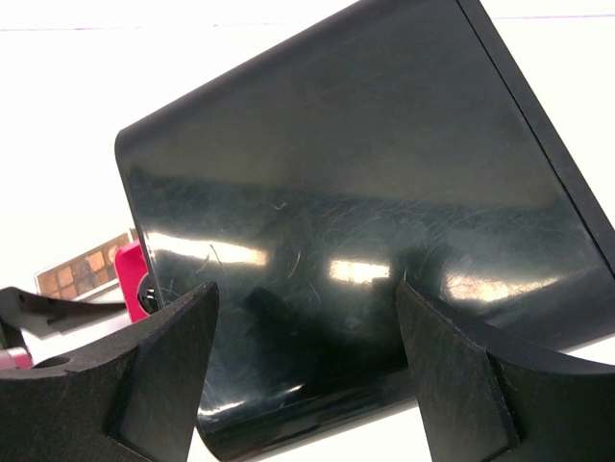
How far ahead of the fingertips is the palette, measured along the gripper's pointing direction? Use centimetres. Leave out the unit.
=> 15.3
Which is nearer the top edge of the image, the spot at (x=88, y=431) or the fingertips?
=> the fingertips
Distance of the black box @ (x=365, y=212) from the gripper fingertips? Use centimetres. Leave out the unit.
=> 4.0
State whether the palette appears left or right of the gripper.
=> left
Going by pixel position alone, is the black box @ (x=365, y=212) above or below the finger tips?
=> above
